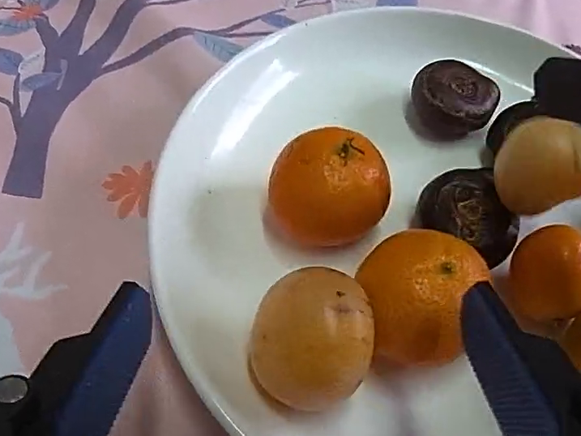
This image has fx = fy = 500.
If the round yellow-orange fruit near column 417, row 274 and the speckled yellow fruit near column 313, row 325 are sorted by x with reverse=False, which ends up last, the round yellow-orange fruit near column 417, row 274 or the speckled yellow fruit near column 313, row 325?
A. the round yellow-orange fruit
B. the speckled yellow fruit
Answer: A
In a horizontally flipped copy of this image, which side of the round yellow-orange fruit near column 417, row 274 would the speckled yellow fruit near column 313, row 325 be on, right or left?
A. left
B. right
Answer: B
